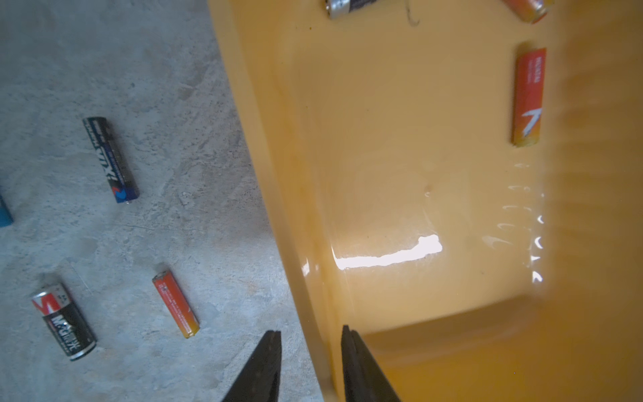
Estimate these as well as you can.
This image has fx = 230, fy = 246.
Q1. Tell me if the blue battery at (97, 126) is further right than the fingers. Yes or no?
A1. no

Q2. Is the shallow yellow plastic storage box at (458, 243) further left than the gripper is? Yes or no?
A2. no

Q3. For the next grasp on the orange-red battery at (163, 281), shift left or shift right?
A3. left

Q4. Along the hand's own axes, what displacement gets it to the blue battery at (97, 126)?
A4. left: 11.0 cm / up: 7.1 cm / forward: 5.7 cm

